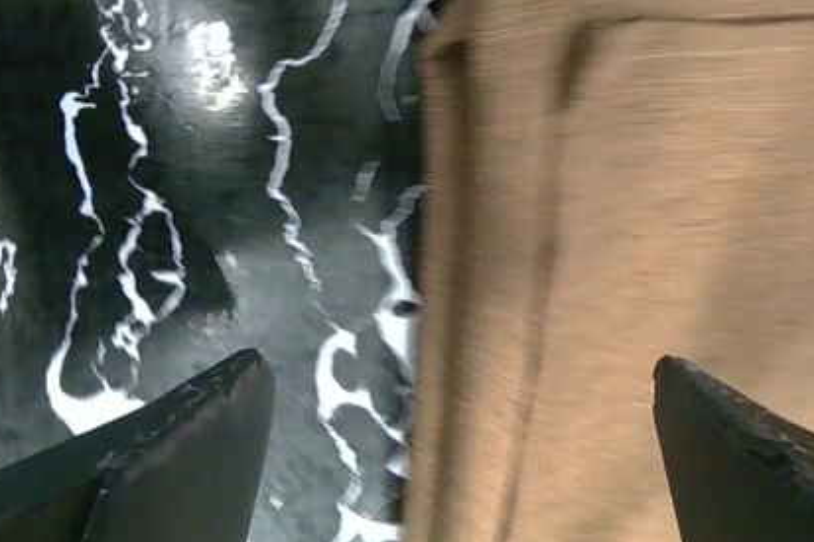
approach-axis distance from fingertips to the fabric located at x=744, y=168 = 3 inches
